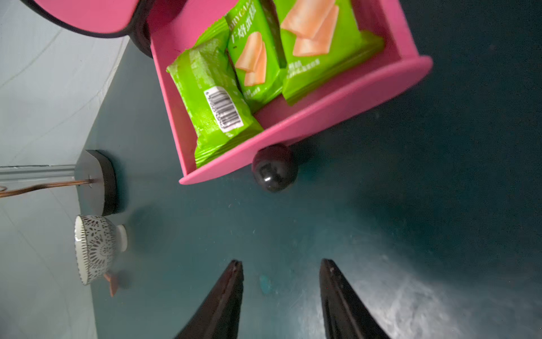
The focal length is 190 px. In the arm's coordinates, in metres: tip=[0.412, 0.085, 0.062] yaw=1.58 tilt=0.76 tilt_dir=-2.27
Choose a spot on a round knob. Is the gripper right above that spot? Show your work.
Round knob: at (274, 169)
Spot straight below the gripper: (318, 241)
Offset right in the picture ≈ -0.013 m
Offset up in the picture ≈ 0.049 m
Picture right, in the arm's axes = (cos(yaw), sin(yaw)) = (cos(1.58), sin(1.58)) = (-0.009, 1.000)
Picture up, in the arm's axes = (-sin(yaw), cos(yaw)) = (-1.000, -0.009)
Move = offset right * picture right + offset up * picture up = -0.013 * (-0.009, 1.000) + 0.049 * (-1.000, -0.009) = (-0.049, -0.013) m
New position = tip + move = (0.412, 0.085) + (-0.049, -0.013) = (0.363, 0.072) m
Distance to move = sqrt((-0.049)^2 + (-0.013)^2) = 0.051 m
Lined up (within 0.02 m)? 0.051 >= 0.02, so no
